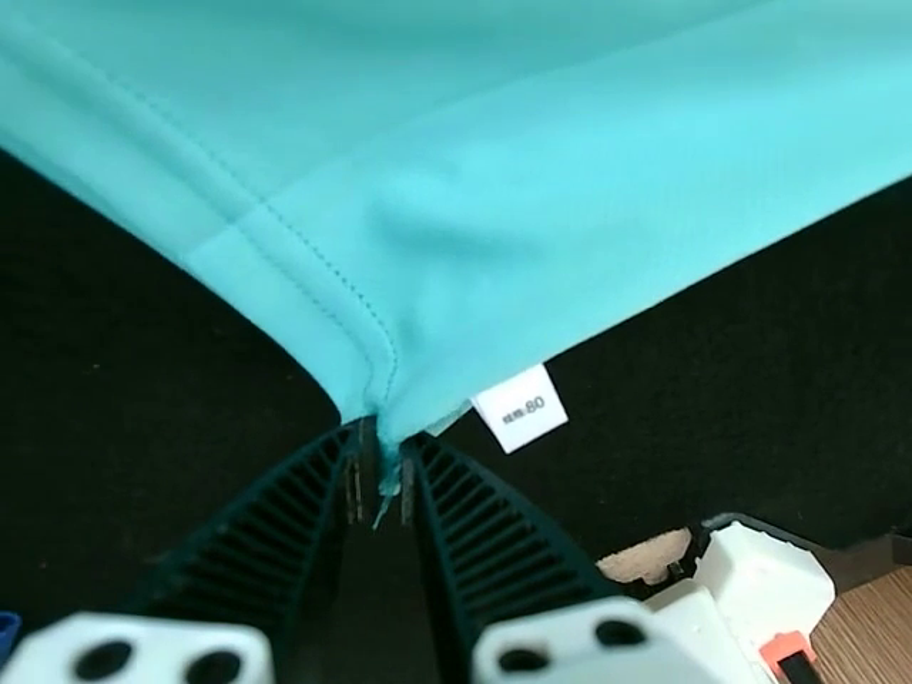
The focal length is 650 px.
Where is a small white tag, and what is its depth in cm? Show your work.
Pixel: (519, 406)
Opposite edges: (489, 427), (556, 392)
Size in the image = √((556 - 489)² + (427 - 392)²) = 76 px
True size ≈ 2.0 cm
Depth = focal length · true size / size in the image = 650 · 2.0 / 76 = 17.1 cm
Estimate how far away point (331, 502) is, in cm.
10.4
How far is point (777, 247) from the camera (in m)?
0.157
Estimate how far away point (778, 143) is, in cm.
14.4
